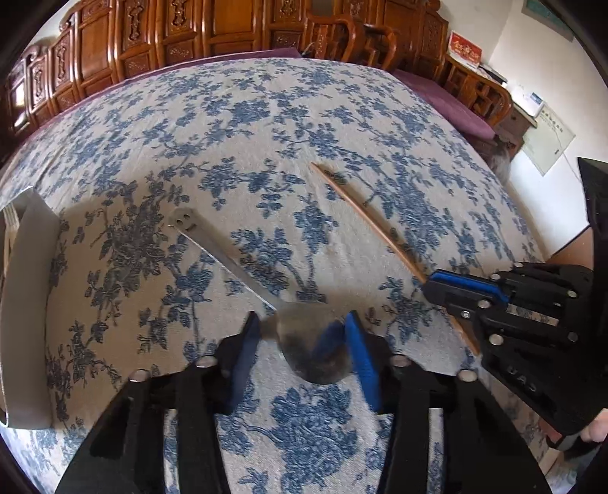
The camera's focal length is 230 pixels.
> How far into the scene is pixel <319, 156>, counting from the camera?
20.0 centimetres.
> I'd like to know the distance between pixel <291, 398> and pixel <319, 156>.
19.3 centimetres.
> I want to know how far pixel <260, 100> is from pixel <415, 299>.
28.2 centimetres.
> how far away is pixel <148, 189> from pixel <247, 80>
25.7 centimetres.
